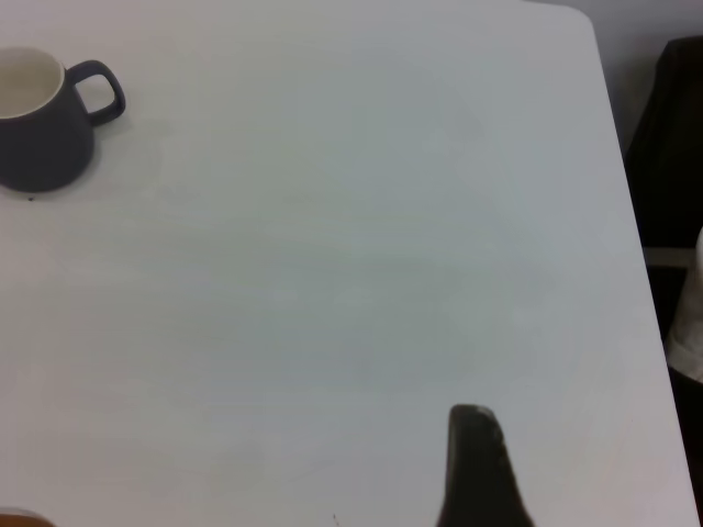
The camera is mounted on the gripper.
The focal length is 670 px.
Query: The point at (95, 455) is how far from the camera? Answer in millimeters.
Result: The point at (95, 455) is at a depth of 441 millimeters.
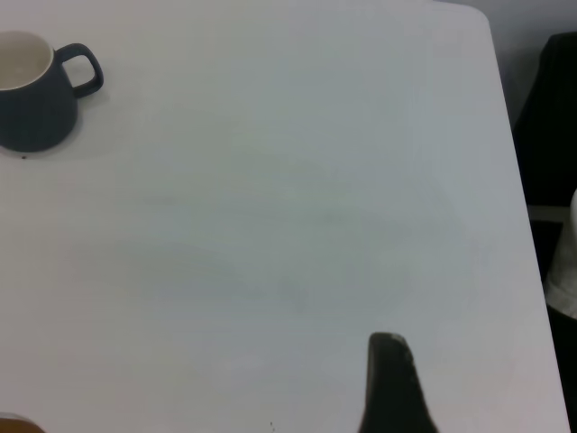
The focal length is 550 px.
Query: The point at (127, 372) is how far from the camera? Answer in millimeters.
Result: The point at (127, 372) is at a depth of 444 millimeters.
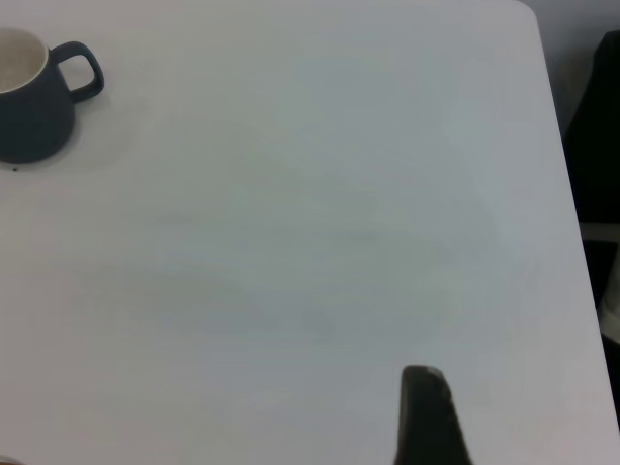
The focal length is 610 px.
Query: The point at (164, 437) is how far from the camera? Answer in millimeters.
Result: The point at (164, 437) is at a depth of 434 millimeters.
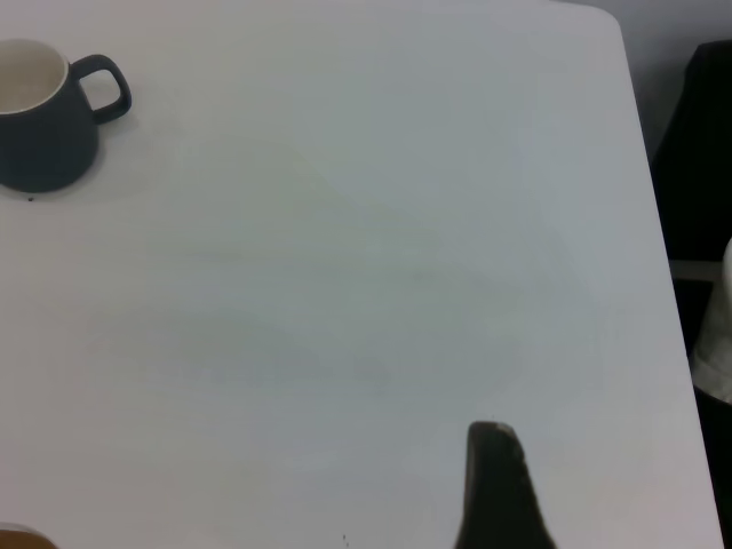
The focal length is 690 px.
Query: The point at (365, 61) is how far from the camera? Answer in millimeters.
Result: The point at (365, 61) is at a depth of 646 millimeters.
